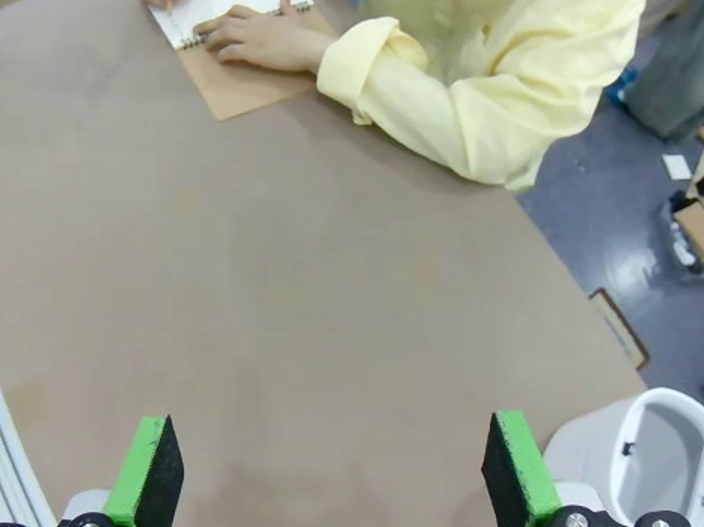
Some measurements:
Q: Distance from camera to the spot at (79, 103): does it exceed 840 millimetres?
A: No.
Q: Using depth, how far is the spot at (290, 176) from the spot at (321, 115)? Give it in millimeters. A rough figure will do.
A: 98 millimetres.
Q: what is distance of the spot at (321, 115) to the camera
Give it in millimeters. A rough figure will do.
A: 636 millimetres.
Q: Find which of the spot at (648, 131) and the spot at (290, 176) lies farther from the camera.
A: The spot at (648, 131).
Q: Ranking the spot at (294, 91) and the spot at (655, 18) by distance from the camera, which comes out farther?
A: The spot at (655, 18).
Q: Report the point-to-point distance between the spot at (79, 103) and the spot at (648, 131). Give it in millimeters. A rough figure will do.
A: 2192 millimetres.
